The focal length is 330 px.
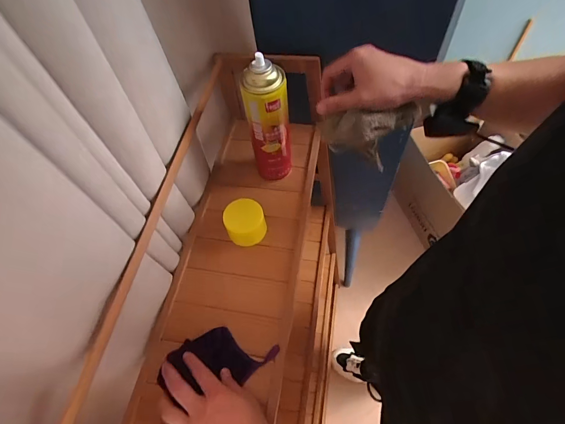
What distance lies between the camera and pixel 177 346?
0.512 meters

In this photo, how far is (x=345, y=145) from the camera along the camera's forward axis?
18.83 inches

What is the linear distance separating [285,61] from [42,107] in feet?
1.435

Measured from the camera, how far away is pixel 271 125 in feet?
1.733

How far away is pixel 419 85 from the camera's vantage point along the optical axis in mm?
427

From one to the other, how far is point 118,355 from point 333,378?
3.609 ft

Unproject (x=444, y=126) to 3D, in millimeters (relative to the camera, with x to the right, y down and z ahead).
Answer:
(228, -120, 469)

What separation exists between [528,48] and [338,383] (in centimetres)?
169.3

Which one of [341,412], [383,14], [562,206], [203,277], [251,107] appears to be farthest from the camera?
[341,412]

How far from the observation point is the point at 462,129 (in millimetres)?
468

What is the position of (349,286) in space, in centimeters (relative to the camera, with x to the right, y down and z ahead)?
(31.9, 35.3, 157.8)

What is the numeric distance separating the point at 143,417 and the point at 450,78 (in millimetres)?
615

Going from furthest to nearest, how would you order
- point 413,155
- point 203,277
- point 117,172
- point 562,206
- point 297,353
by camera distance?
point 413,155
point 297,353
point 203,277
point 117,172
point 562,206

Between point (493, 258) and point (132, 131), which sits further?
point (132, 131)

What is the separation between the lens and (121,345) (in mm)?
536

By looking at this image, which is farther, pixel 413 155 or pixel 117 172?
pixel 413 155

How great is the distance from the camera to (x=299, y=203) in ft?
2.010

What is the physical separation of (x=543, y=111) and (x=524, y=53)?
142.9cm

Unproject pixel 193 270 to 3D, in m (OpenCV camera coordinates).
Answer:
(-0.152, 0.100, 0.570)

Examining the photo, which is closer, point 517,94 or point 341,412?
point 517,94

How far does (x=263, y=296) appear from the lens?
542 mm

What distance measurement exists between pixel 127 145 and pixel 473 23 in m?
1.537

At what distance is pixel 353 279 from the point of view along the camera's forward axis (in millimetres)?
1577
